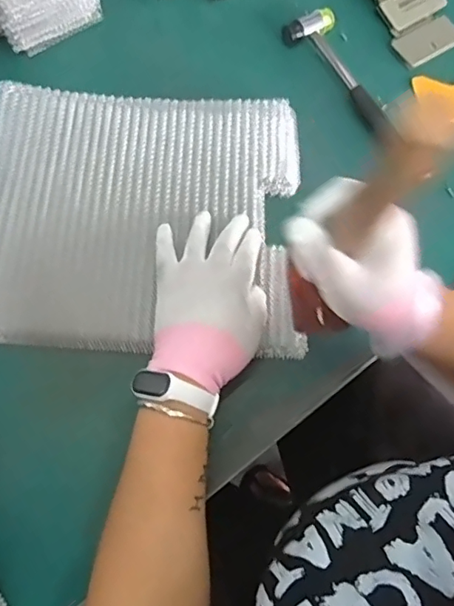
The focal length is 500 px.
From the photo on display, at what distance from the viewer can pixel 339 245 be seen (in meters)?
0.34

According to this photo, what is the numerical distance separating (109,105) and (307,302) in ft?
1.05

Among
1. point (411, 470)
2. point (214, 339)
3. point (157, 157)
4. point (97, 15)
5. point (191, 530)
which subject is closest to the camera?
point (411, 470)

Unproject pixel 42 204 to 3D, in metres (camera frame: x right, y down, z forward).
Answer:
(-0.185, -0.098, 0.492)

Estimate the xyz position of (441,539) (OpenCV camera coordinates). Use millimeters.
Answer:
(122, 135, 294)

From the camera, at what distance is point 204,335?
0.42 m

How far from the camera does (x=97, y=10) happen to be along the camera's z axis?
58.2 cm

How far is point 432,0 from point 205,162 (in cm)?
37.3

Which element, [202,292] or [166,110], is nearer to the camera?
[202,292]

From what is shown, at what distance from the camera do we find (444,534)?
0.965 ft

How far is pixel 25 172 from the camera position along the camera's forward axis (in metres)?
0.50

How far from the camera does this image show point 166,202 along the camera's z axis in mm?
511

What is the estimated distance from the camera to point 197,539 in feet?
1.25

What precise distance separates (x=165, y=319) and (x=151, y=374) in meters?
0.07

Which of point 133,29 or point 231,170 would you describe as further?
point 133,29

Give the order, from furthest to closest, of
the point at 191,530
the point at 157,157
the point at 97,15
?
1. the point at 97,15
2. the point at 157,157
3. the point at 191,530

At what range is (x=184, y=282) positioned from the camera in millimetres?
463

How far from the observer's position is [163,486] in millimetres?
381

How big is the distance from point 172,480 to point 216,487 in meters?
0.07

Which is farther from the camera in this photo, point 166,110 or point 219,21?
point 219,21

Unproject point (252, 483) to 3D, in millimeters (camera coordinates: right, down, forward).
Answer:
(53, 388, 1085)

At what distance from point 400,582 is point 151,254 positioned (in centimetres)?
33.7

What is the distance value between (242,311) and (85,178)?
0.22 meters
